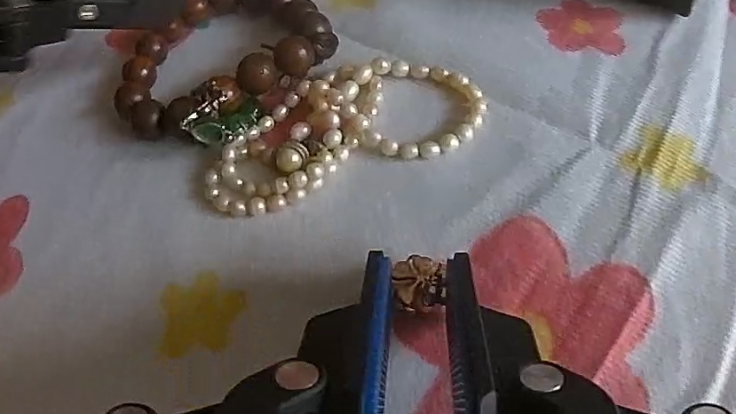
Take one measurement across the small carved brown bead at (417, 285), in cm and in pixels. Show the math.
Real size ≈ 1.4 cm
Opposite edges: (417, 314), (419, 255)
Size in the image = √((419 − 417)² + (314 − 255)²) = 59 px
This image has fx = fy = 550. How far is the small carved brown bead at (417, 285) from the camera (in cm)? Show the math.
Depth = focal length × real size ÷ size in the image = 550 × 1.4 ÷ 59 = 13.1 cm
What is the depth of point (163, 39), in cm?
19.5
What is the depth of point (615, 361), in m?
0.116
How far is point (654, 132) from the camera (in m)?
0.161
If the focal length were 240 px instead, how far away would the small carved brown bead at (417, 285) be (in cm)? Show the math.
Depth = focal length × real size ÷ size in the image = 240 × 1.4 ÷ 59 = 5.7 cm
